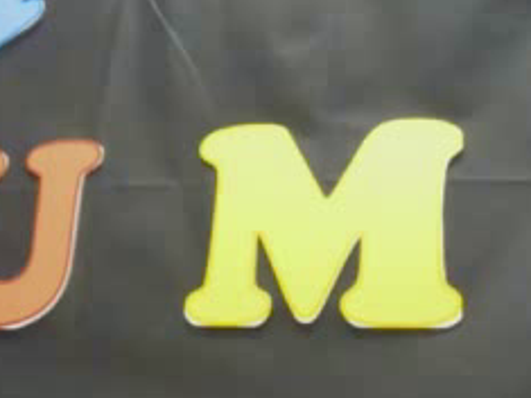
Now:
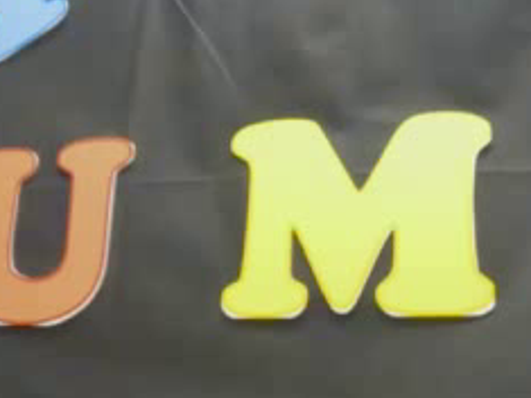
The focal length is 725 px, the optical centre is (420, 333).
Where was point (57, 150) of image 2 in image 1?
[27, 151]
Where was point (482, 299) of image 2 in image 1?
[449, 311]
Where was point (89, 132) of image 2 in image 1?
[59, 134]
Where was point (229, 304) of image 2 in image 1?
[192, 311]
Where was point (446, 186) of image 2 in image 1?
[415, 194]
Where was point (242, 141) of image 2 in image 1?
[211, 145]
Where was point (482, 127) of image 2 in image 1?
[454, 134]
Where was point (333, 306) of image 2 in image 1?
[296, 315]
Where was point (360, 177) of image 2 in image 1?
[328, 184]
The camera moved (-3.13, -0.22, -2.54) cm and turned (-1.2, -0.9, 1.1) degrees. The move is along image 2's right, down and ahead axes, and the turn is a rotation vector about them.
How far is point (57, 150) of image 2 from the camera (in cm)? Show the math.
Match in image 1: (27, 151)
Lens distortion: too large to triangulate
Depth by eye ≈ 93.6 cm
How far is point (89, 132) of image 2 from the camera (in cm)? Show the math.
Match in image 1: (59, 134)
Lens distortion: too large to triangulate
Depth by eye ≈ 94.0 cm
